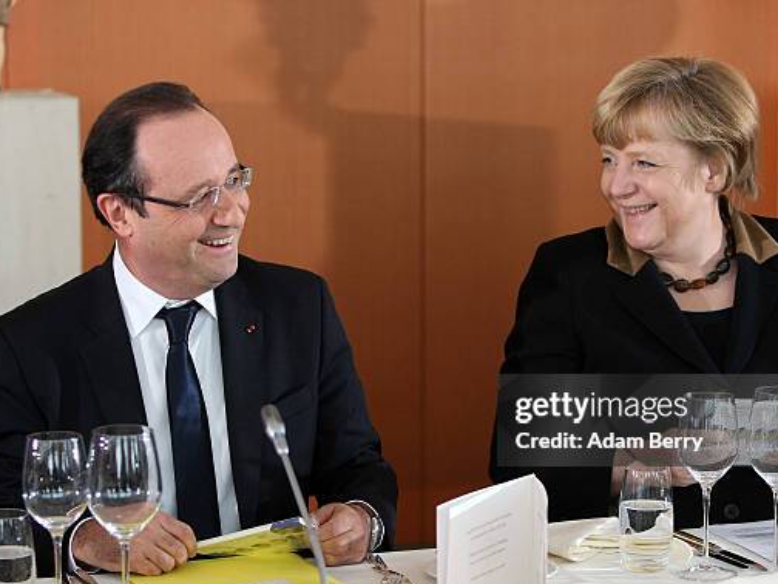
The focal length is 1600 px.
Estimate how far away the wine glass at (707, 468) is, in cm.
237.3
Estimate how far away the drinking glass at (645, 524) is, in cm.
239.3
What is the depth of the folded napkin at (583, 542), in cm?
246.3
